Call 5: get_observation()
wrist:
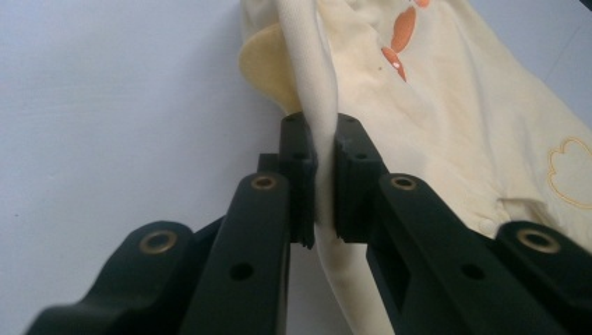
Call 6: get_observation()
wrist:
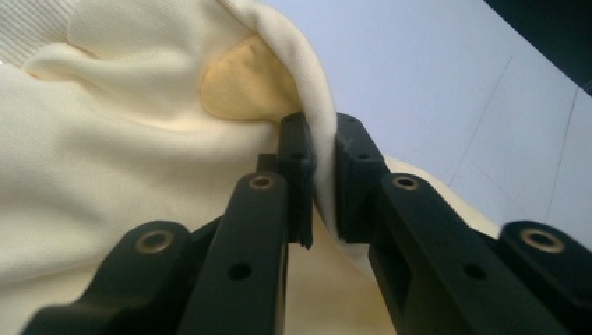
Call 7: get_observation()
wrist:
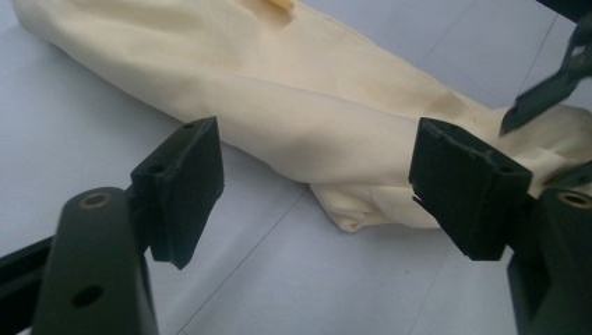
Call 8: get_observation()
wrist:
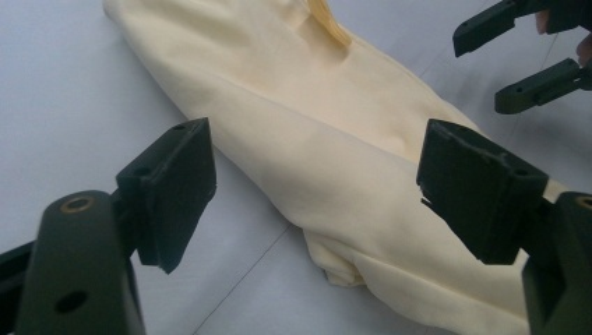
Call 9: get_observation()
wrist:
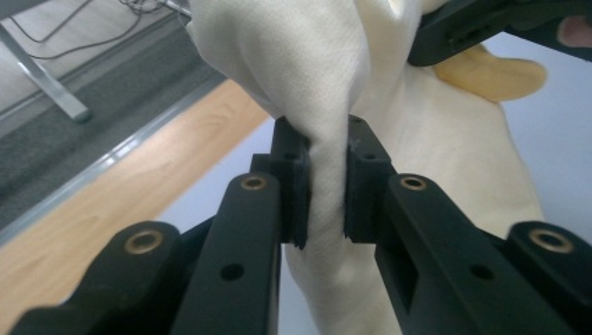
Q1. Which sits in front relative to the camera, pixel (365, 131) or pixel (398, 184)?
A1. pixel (398, 184)

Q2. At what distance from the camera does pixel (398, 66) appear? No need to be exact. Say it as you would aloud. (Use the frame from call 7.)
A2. twenty-three centimetres

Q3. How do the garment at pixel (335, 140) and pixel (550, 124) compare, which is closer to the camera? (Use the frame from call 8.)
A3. the garment at pixel (335, 140)

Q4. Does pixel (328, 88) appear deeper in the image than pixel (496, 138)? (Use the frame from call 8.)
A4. nope

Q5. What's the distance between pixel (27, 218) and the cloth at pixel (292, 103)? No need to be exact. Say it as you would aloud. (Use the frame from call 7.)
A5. fourteen centimetres

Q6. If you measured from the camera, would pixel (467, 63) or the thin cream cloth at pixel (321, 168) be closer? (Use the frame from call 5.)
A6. the thin cream cloth at pixel (321, 168)

